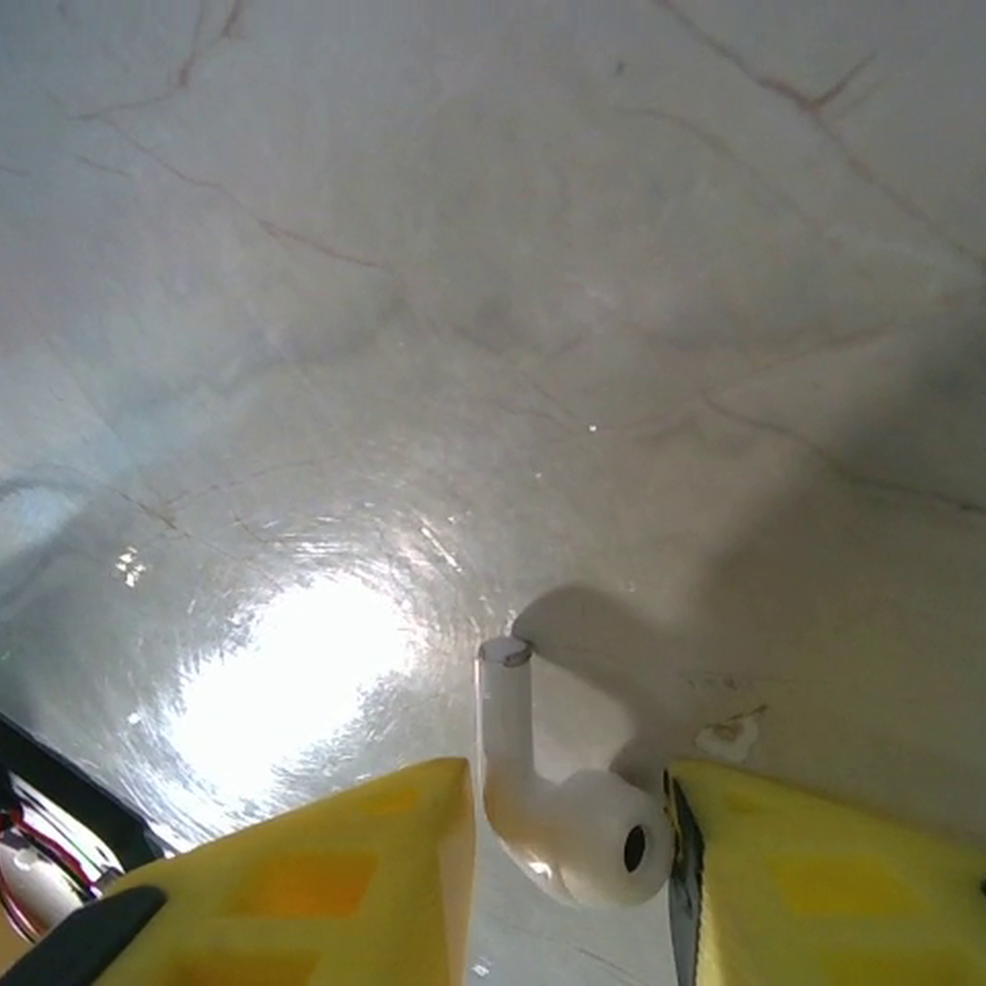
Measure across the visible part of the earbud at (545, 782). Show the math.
Actual span ≈ 2.9 cm
Endpoints: (477, 698), (642, 900)
Span in the image = √((642 - 477)² + (900 - 698)²) = 261 px
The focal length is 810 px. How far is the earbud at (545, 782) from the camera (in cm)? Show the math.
Depth = focal length · actual span / span in the image = 810 · 2.9 / 261 = 9.0 cm
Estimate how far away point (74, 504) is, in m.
0.138
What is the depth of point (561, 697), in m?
0.095
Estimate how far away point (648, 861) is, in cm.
8.8
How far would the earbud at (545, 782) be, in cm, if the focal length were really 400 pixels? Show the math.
Depth = focal length · actual span / span in the image = 400 · 2.9 / 261 = 4.4 cm
